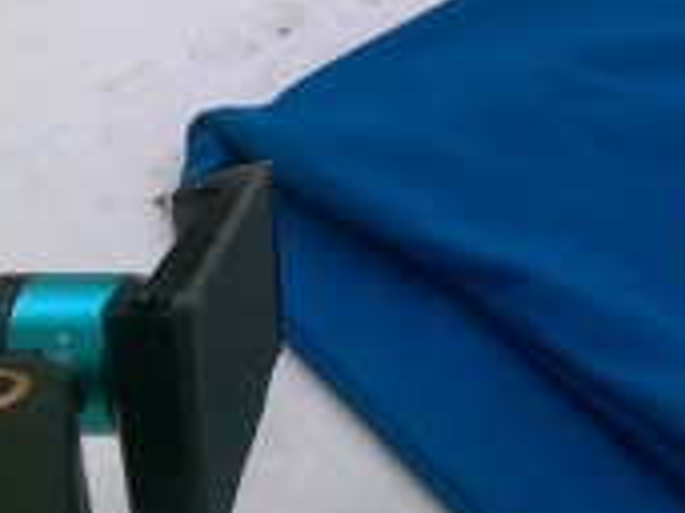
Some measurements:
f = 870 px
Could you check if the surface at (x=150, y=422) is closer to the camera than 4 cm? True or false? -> false
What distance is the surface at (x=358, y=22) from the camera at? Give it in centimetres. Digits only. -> 27.4
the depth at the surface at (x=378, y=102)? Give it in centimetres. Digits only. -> 24.2
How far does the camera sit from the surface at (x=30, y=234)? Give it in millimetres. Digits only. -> 220
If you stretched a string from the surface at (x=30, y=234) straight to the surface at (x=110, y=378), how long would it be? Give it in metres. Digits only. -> 0.152
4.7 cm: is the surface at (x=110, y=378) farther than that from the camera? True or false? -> true
